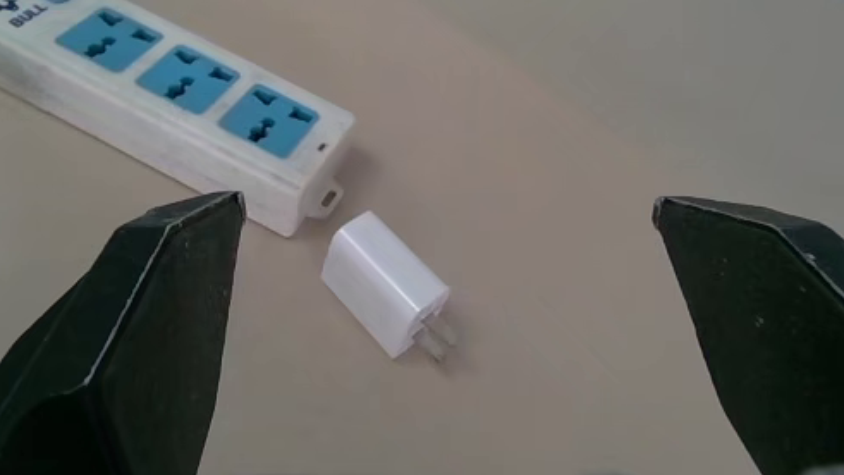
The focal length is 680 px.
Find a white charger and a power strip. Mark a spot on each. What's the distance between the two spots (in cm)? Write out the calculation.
White charger: pixel (391, 289), depth ≈ 25.5 cm
Power strip: pixel (203, 114), depth ≈ 28.1 cm
Offset in the image plane ≈ 10.3 cm
Depth offset = 28.1 - 25.5 = 2.6 cm
Distance = √(offset in the image plane² + depth offset²) = √(10.3² + 2.6²) = 10.6 cm
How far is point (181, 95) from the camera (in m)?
0.289
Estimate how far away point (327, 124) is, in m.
0.294
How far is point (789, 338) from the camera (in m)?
0.071
